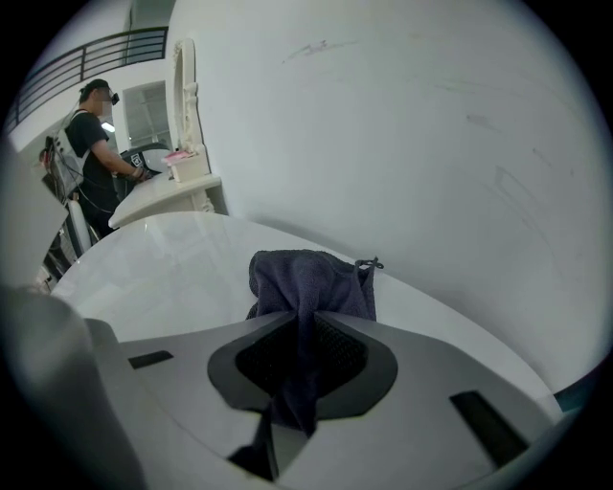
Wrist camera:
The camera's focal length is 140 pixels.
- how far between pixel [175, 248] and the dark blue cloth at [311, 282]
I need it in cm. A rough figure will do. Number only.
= 22
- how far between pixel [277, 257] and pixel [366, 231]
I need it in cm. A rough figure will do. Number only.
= 12
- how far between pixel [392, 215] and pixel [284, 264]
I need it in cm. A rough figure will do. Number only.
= 13
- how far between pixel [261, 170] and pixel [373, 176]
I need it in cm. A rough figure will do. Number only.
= 23
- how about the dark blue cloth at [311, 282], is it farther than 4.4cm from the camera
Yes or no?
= yes
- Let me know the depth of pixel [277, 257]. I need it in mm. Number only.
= 121
